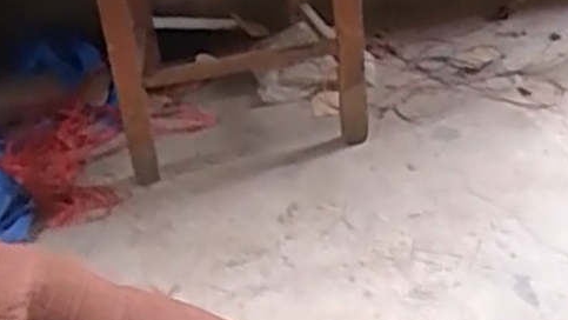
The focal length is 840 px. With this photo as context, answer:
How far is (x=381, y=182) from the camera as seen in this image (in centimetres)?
155.8

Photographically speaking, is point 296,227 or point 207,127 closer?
point 296,227

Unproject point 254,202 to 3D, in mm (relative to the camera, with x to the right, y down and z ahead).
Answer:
(-54, 78, 1550)

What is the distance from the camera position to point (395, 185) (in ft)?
5.074

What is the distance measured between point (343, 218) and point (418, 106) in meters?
0.485

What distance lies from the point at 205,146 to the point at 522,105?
2.297ft

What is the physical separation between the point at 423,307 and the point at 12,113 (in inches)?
46.26

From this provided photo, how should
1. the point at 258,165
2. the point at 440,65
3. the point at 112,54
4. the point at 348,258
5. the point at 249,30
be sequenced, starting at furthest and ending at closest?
the point at 249,30 > the point at 440,65 > the point at 258,165 > the point at 112,54 > the point at 348,258

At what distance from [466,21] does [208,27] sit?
0.718 m

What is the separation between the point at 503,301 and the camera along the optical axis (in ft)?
3.940

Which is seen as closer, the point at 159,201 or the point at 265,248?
the point at 265,248

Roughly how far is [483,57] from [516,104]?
216mm

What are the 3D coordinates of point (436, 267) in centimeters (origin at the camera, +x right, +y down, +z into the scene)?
(23.2, 16.3, 128.0)

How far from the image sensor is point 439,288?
124.3 centimetres

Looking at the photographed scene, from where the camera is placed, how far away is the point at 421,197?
1477 mm

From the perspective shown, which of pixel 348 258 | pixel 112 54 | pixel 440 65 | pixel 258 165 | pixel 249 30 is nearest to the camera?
pixel 348 258

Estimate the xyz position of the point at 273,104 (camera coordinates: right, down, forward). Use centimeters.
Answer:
(-2.5, -13.3, 199.8)

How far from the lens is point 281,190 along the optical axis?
161.5 cm

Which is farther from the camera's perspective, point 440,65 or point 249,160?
point 440,65

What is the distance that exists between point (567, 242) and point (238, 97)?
93.8 cm

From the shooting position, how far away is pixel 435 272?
1.273 metres

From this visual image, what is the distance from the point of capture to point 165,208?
1.595 metres

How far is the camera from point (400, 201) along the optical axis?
58.48 inches
